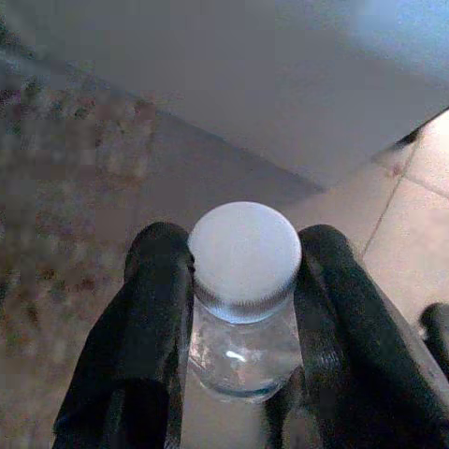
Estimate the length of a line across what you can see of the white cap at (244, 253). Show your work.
Physical size ~ 3.0 cm
Endpoints: (238, 202), (254, 321)
Size in the image = sqrt((254 - 238)**2 + (321 - 202)**2) = 120 px
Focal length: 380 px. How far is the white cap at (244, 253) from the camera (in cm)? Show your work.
Depth = focal length * physical size / size in the image = 380 * 3.0 / 120 = 9.5 cm
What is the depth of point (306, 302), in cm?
8.2
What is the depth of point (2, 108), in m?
0.693
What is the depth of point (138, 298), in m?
0.068
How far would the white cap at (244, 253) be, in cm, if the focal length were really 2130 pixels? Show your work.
Depth = focal length * physical size / size in the image = 2130 * 3.0 / 120 = 53.2 cm
